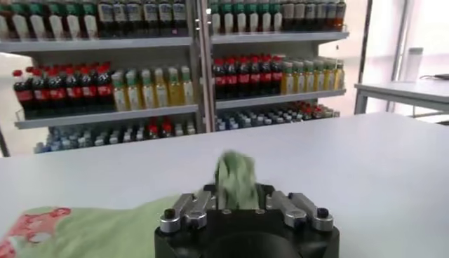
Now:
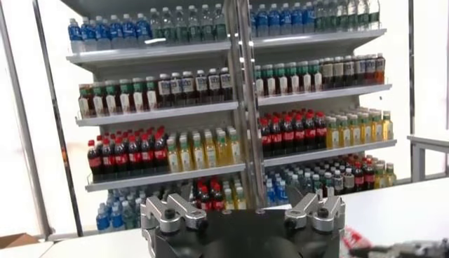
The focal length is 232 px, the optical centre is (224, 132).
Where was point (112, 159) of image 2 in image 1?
[46, 93]
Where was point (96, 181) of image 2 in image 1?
[28, 118]
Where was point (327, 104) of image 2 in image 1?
[285, 50]
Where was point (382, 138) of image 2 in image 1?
[333, 87]
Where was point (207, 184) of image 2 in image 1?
[158, 126]
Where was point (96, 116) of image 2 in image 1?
[20, 40]
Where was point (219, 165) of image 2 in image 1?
[170, 105]
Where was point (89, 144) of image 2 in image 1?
[14, 74]
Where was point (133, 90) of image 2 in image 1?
[66, 12]
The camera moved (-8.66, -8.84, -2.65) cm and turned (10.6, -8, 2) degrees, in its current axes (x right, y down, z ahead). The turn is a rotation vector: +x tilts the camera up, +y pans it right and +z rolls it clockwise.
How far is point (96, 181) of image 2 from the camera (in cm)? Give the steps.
Same point in image 1: (28, 118)
Lens distortion: small
Corrected for the turn = (28, 118) rotated by (-10.6, 8, -2) degrees = (77, 166)
Disparity in x = 77 - 96 = -19 px
Pixels from centre = 77 - 224 = -147 px
Depth = (focal length * move right - pixels from centre * move ahead) / disparity = (232 * (-8.66) - (-147) * (-2.65)) / (-19) = (-2009.12 - 389.55) / (-19) = -2398.67 / (-19) = 126.2 cm
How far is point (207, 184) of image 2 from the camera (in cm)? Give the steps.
Same point in image 1: (158, 126)
Lens distortion: small
Corrected for the turn = (158, 126) rotated by (-10.6, 8, -2) degrees = (192, 171)
Disparity in x = 192 - 207 = -15 px
Pixels from centre = 192 - 224 = -32 px
Depth = (focal length * move right - pixels from centre * move ahead) / disparity = (232 * (-8.66) - (-32) * (-2.65)) / (-15) = (-2009.12 - 84.8) / (-15) = -2093.92 / (-15) = 139.6 cm
